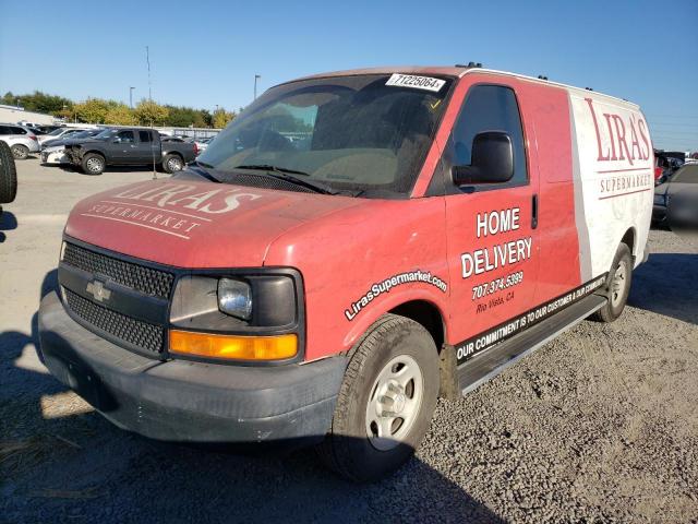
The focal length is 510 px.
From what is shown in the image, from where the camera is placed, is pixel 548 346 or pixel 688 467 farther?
pixel 548 346

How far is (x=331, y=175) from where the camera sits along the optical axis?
2.79 meters

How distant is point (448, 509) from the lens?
2.48 meters

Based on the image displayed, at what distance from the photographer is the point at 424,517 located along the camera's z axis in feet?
7.90

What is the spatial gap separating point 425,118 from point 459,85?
1.15ft

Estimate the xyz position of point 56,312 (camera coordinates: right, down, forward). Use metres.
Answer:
(-1.63, 0.28, 2.80)

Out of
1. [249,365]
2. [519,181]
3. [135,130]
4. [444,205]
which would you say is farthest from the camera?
[135,130]

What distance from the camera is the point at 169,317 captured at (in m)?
2.15

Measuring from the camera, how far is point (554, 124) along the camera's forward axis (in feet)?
12.4

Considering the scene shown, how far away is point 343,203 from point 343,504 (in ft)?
4.84

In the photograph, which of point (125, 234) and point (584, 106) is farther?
point (584, 106)

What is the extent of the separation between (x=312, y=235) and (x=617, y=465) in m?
2.23

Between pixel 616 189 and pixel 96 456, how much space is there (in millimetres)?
4627

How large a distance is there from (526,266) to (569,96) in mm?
1639

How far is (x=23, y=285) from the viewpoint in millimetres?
5523

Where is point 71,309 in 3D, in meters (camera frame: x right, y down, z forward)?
(-1.53, 0.26, 2.79)

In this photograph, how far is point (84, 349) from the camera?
238 centimetres

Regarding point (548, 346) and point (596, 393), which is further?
point (548, 346)

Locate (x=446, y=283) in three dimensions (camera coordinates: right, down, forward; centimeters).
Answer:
(54, 12, 277)

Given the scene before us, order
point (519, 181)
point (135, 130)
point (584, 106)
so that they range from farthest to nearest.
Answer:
point (135, 130), point (584, 106), point (519, 181)

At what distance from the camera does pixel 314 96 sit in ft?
11.1

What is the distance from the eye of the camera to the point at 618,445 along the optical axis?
10.1 ft

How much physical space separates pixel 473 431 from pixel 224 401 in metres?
1.82
